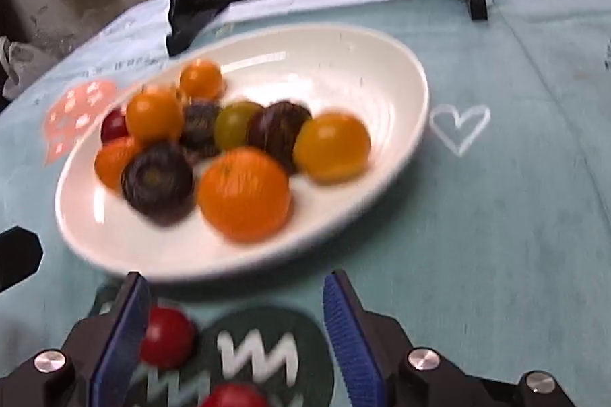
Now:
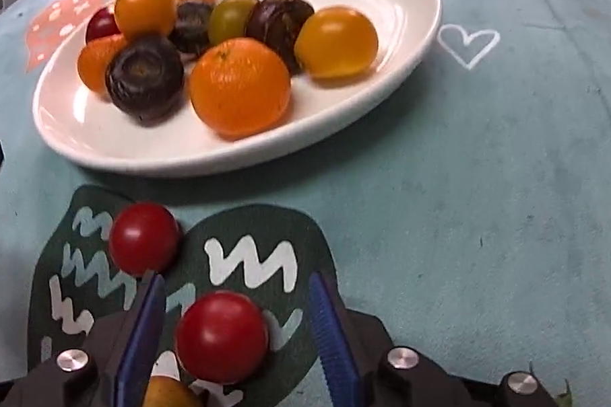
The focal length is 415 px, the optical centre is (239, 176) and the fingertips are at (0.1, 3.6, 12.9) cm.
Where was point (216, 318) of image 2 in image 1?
[228, 404]
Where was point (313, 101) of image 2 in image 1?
[312, 203]
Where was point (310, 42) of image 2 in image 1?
[307, 148]
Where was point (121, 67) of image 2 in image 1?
[135, 174]
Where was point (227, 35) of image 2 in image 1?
[230, 142]
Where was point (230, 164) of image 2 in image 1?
[238, 270]
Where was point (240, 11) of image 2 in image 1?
[242, 117]
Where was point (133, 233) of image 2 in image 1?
[152, 331]
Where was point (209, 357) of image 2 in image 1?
out of view
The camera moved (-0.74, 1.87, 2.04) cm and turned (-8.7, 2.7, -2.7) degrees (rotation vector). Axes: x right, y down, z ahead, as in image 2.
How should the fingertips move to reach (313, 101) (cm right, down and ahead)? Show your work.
Same point in image 1: (312, 203)
Lens distortion: small
With the camera's turn undone = (312, 203) rotated by (8.7, -2.7, 2.7) degrees = (292, 143)
Disparity in y = 143 - 101 = 42 px
Pixels from centre = 143 - 176 = -33 px
Depth = (focal length * move down - pixels from centre * move ahead) / disparity = (415 * 1.87 - (-33) * 2.04) / 42 = (776.05 - (-67.32)) / 42 = 843.37 / 42 = 20.1 cm
Right of the camera = (x - centre x) * depth / focal length = (313 - 239) * 20.1 / 415 = 3.6 cm
Down from the camera = (y - centre y) * depth / focal length = (101 - 176) * 20.1 / 415 = -3.6 cm
Offset = (right, down, depth) - fingertips = (3.6, -3.6, 20.1) - (0.1, 3.6, 12.9) = (3.5, -7.2, 7.2) cm
Between the fingers? no
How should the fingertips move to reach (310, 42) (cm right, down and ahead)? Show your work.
Same point in image 1: (307, 148)
Lens distortion: too large to triangulate
Estimated depth ≈ 18.6 cm
Right of the camera ≈ 3.4 cm
Down from the camera ≈ -6.3 cm
Offset = (right, down, depth) - fingertips = (3.4, -6.3, 18.6) - (0.1, 3.6, 12.9) = (3.3, -9.9, 5.7) cm
Between the fingers? no
